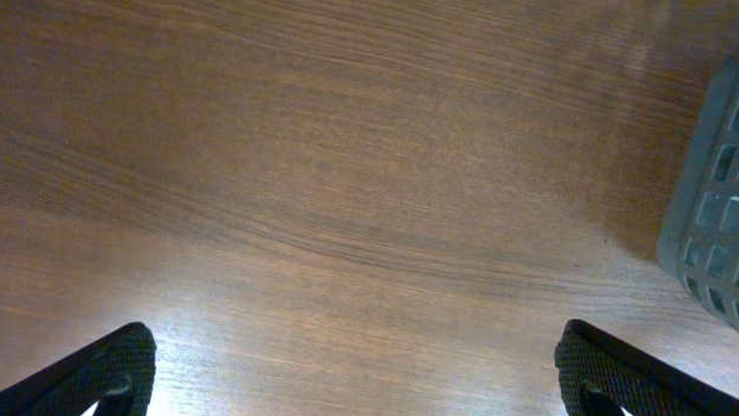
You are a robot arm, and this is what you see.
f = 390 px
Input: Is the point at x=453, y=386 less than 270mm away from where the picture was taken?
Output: no
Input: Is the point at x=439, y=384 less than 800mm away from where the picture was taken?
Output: yes
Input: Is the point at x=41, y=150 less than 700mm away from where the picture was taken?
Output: yes
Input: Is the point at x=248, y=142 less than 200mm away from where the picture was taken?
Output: no
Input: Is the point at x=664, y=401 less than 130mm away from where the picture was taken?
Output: yes
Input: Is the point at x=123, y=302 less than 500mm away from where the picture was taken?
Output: yes
